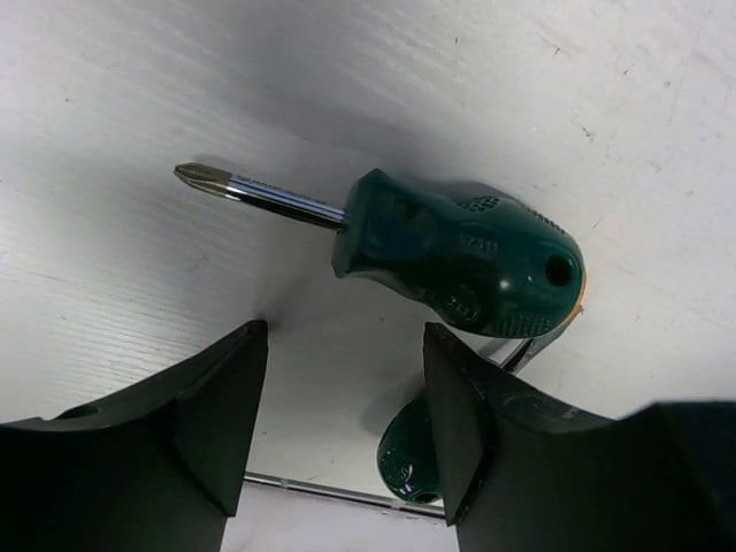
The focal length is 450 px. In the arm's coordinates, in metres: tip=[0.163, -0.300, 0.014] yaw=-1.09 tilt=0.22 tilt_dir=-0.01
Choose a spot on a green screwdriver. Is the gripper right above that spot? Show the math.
Green screwdriver: at (472, 253)
Going straight down, the gripper lands at: (342, 326)
Gap right in the image ≈ 0.030 m
Gap up in the image ≈ 0.046 m
Image right, in the arm's axes = (cos(yaw), sin(yaw)) = (cos(-1.09), sin(-1.09)) = (0.462, -0.887)
Image up, in the arm's axes = (-sin(yaw), cos(yaw)) = (0.887, 0.462)
Move = gap right · image right + gap up · image up = 0.030 · (0.462, -0.887) + 0.046 · (0.887, 0.462) = (0.055, -0.005) m
Goal = tip + move = (0.163, -0.300) + (0.055, -0.005) = (0.218, -0.305) m
Distance to move = √(0.055² + (-0.005)²) = 0.055 m
Lined up (within 0.02 m)? 0.055 ≥ 0.02, so no
